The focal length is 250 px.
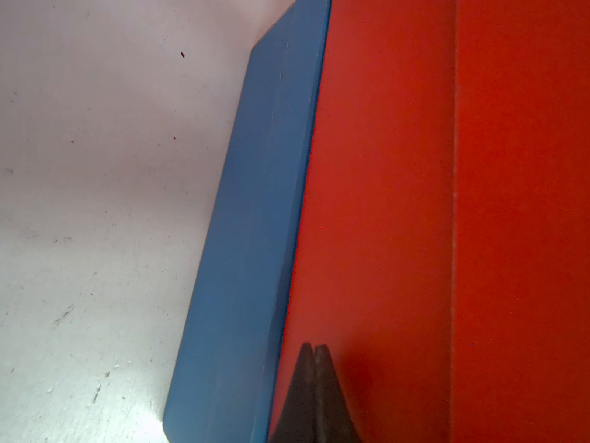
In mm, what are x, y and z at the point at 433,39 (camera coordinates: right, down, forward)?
(51, -63, 87)

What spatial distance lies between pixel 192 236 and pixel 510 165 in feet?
0.70

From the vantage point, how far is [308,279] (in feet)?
0.39

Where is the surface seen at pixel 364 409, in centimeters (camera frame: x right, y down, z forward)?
(2.4, 6.0, 8.3)

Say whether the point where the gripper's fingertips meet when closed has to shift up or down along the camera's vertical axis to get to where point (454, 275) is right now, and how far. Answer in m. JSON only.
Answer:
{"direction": "up", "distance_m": 0.034}

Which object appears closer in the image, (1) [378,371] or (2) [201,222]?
(1) [378,371]

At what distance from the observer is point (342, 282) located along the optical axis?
0.10 meters

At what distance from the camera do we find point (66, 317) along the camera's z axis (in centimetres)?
16.6

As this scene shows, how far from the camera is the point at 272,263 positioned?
0.14m

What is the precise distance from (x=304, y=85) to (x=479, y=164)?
0.12 meters

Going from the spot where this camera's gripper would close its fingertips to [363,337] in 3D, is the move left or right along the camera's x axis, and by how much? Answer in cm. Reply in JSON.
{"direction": "right", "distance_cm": 1.9}

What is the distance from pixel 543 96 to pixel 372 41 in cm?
8.8

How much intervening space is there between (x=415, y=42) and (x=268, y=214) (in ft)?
0.35

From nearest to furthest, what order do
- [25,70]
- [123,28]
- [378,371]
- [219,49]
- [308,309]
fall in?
[378,371]
[308,309]
[25,70]
[123,28]
[219,49]

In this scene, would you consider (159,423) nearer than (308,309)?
No

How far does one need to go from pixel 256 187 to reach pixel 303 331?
9.8cm

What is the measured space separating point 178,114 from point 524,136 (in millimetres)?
229

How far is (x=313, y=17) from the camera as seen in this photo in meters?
0.17

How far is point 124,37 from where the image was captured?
0.19 metres

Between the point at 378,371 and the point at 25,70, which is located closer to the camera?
the point at 378,371

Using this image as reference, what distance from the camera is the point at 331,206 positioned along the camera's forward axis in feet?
0.39

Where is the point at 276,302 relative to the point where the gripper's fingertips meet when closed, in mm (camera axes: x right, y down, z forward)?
(-15, -11, 30)

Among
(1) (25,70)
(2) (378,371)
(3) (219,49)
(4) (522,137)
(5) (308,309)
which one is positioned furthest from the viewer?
(3) (219,49)

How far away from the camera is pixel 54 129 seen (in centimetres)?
16.7

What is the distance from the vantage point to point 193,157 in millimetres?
220

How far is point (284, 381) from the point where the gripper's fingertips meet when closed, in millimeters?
28

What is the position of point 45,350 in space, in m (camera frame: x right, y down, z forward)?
(-0.149, 0.073, 0.160)
